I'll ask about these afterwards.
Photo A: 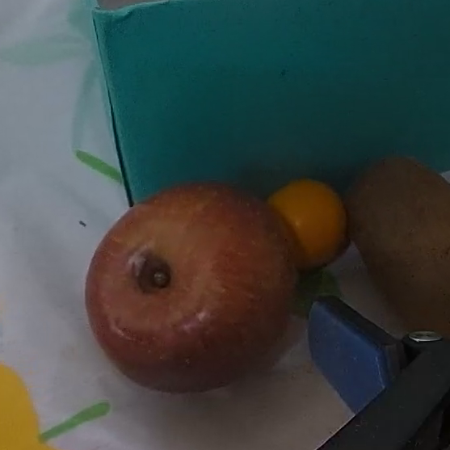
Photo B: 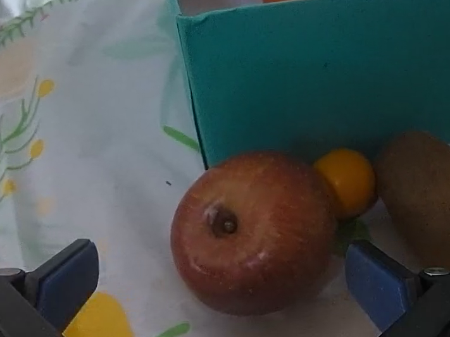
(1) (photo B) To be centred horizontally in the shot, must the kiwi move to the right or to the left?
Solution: Left.
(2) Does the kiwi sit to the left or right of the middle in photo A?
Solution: Right.
